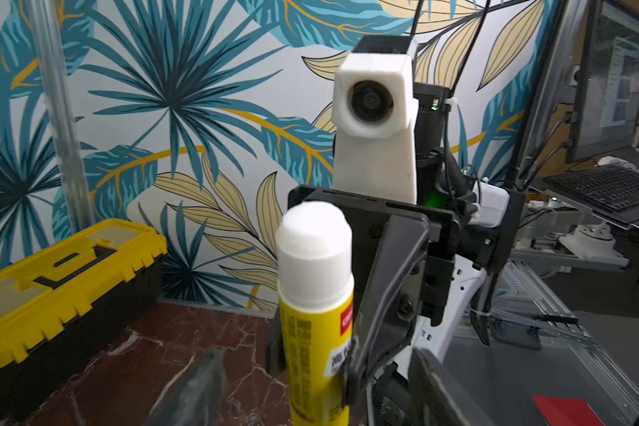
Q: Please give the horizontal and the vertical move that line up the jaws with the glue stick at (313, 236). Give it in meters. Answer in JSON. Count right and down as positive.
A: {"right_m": 0.000, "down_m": -0.038}
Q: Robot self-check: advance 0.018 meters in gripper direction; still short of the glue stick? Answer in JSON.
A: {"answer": false}
